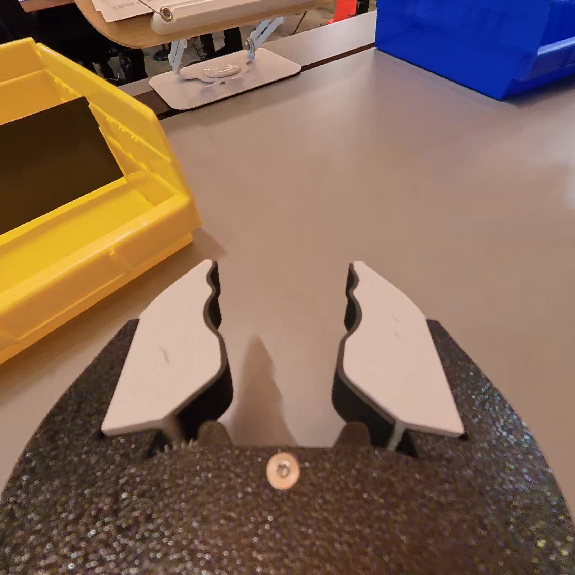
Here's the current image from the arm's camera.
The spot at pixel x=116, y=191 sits 283 millimeters from the camera.
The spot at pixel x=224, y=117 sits 373 millimeters from the camera.
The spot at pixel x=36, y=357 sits 187 millimeters from the camera.
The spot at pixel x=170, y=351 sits 77 millimeters from the camera.
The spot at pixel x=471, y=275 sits 202 millimeters from the camera.
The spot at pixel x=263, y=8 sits 322 millimeters from the camera.
